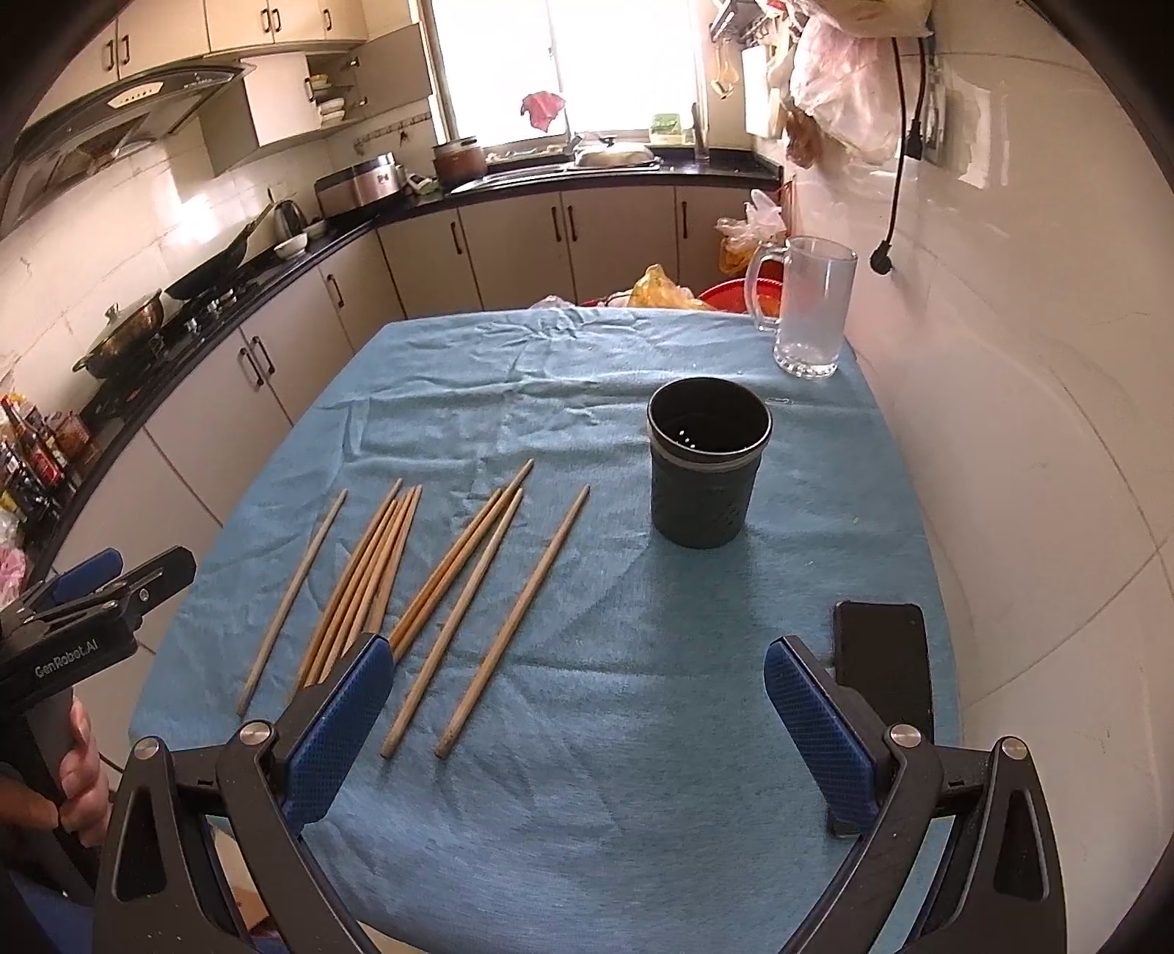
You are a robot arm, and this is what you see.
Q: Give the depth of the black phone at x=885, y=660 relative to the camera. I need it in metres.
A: 0.236 m
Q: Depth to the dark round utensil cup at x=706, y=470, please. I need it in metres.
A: 0.258 m
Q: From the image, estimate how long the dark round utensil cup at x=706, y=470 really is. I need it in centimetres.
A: 12.2 cm
